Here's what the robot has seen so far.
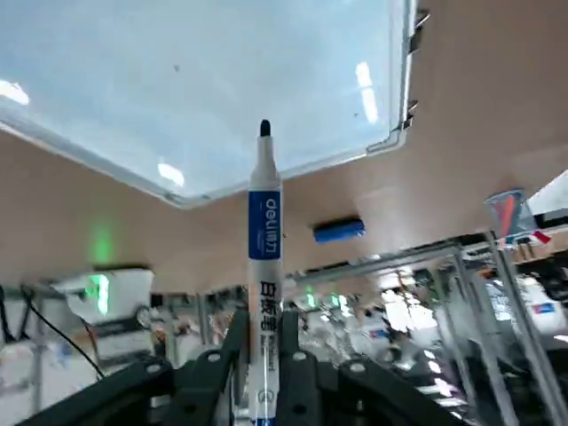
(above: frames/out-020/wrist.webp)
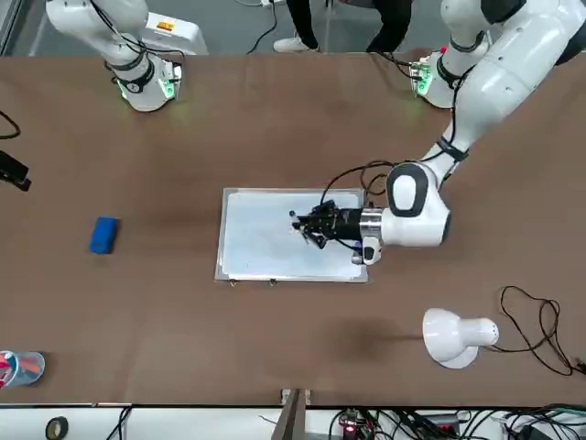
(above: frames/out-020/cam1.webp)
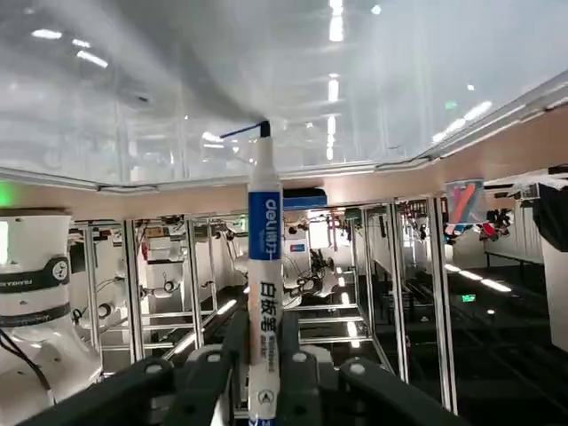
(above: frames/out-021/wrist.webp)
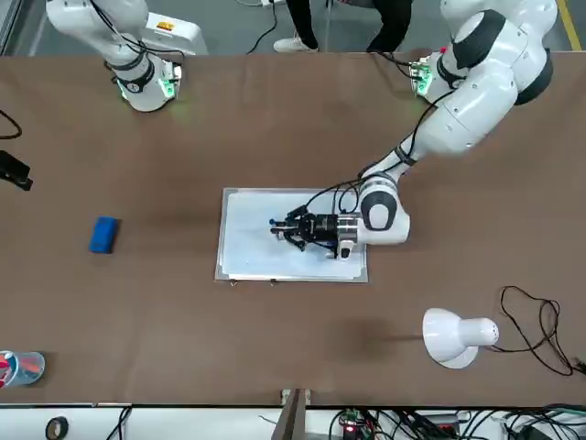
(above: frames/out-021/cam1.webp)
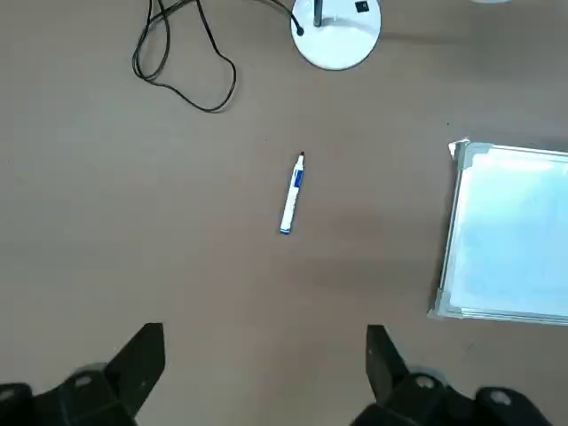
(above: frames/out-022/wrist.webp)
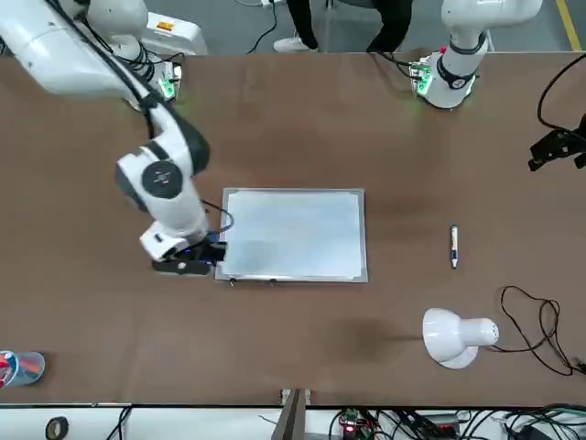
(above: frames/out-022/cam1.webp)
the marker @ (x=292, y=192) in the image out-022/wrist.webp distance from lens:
555 millimetres
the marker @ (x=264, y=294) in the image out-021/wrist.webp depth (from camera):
138 millimetres
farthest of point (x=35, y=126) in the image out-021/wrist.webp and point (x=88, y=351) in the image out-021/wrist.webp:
Point (x=88, y=351) in the image out-021/wrist.webp
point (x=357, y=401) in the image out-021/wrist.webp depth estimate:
97 millimetres
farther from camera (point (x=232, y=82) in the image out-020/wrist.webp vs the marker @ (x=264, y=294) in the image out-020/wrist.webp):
Point (x=232, y=82) in the image out-020/wrist.webp
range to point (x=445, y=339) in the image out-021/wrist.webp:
1217 millimetres
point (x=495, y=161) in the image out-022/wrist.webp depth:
558 millimetres
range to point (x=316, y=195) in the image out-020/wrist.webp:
548 millimetres
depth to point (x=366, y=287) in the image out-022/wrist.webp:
587 millimetres
